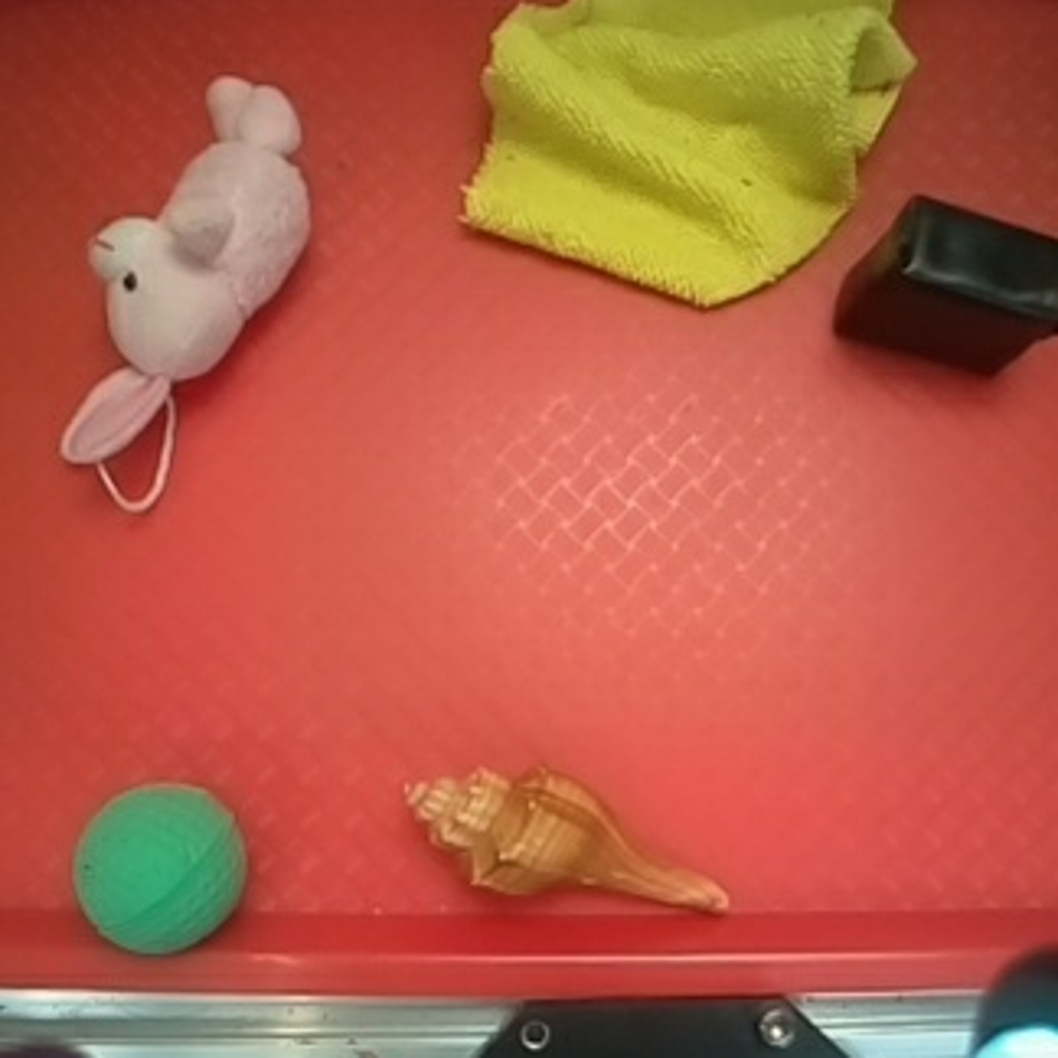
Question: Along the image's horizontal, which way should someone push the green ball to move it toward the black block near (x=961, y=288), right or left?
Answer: right

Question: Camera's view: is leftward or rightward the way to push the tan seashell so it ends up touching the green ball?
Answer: leftward

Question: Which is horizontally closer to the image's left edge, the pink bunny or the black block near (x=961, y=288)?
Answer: the pink bunny

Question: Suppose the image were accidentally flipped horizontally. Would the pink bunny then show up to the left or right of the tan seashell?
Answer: right

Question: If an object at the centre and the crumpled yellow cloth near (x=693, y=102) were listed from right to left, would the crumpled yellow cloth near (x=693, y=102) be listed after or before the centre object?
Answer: before

